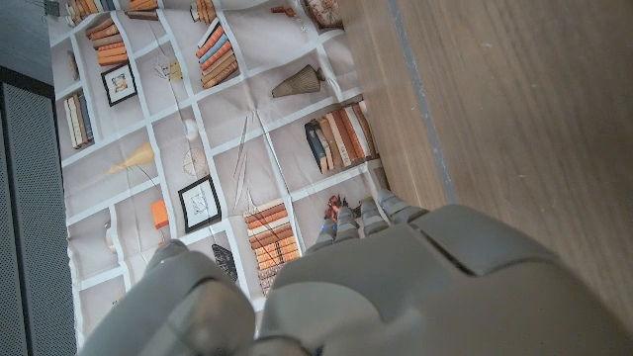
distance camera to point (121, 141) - 609 mm.
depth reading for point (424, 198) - 311 mm.
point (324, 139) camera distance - 517 mm.
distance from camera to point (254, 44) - 583 mm.
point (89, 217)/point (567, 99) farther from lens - Point (89, 217).
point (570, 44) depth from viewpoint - 100 mm.
